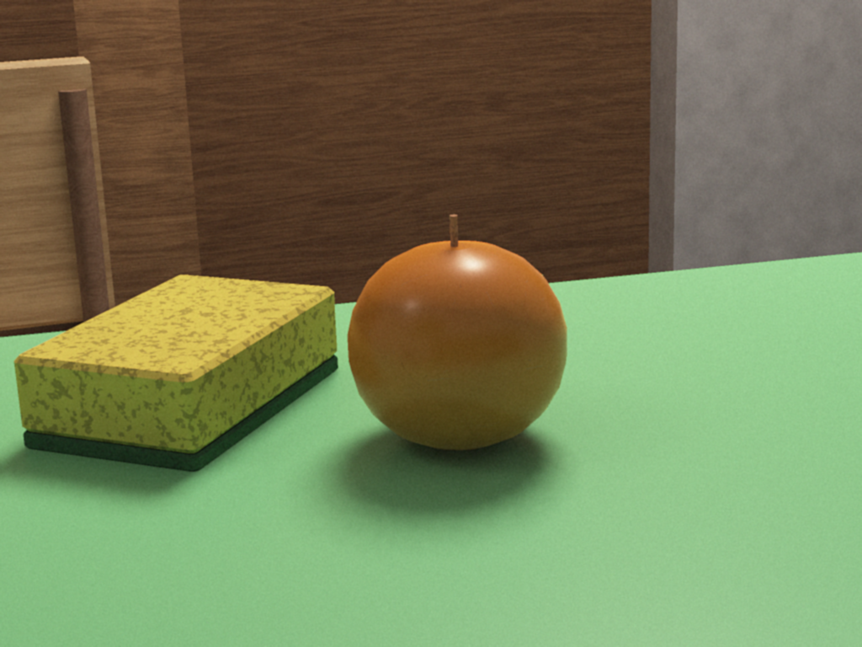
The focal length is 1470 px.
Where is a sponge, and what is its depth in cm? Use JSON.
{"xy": [177, 371], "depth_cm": 46.8}
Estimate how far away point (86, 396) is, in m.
0.480
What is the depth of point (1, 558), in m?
0.418
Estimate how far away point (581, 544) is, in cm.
41.5
